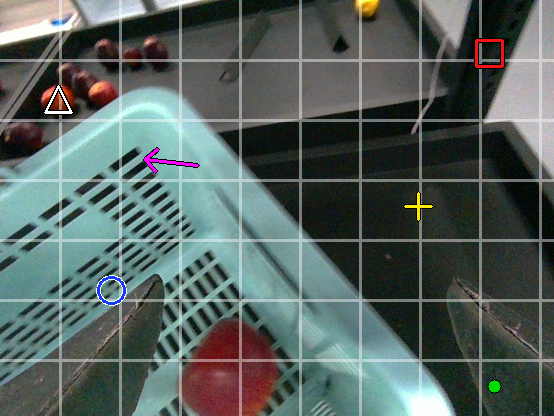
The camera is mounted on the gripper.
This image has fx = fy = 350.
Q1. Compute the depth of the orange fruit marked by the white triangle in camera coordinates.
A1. Approximately 100.2 centimetres.

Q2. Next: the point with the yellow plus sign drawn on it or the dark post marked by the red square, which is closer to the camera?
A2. The dark post marked by the red square.

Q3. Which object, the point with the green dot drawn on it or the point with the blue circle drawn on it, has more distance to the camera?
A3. The point with the blue circle drawn on it.

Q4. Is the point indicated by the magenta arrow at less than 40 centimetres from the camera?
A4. Yes.

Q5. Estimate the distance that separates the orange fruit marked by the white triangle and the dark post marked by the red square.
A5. Approximately 108.5 centimetres.

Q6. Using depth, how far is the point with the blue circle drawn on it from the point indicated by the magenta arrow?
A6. Approximately 16.1 centimetres.

